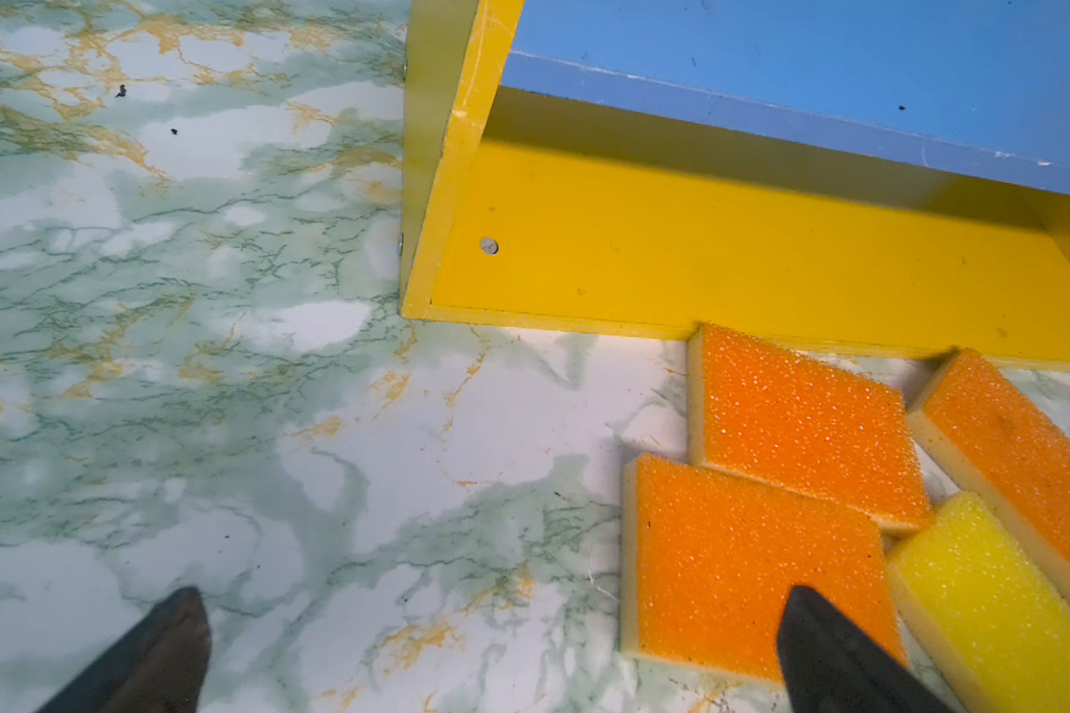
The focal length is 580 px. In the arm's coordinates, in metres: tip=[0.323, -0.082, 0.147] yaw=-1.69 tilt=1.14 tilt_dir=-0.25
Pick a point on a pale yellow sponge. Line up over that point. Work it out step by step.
Pale yellow sponge: pixel (1038, 679)
Spot straight below the gripper: (372, 692)
Gap right in the picture ≈ 0.277 m
Gap up in the picture ≈ 0.007 m
Picture right, in the arm's axes = (cos(yaw), sin(yaw)) = (cos(-1.69), sin(-1.69)) = (-0.119, -0.993)
Picture up, in the arm's axes = (-sin(yaw), cos(yaw)) = (0.993, -0.119)
Move = gap right × picture right + gap up × picture up = 0.277 × (-0.119, -0.993) + 0.007 × (0.993, -0.119) = (-0.026, -0.276) m
Goal = tip + move = (0.323, -0.082) + (-0.026, -0.276) = (0.297, -0.358) m
Length of the move = √((-0.026)² + (-0.276)²) = 0.277 m
Lined up before the move (within 0.02 m)? 0.277 ≥ 0.02, so no
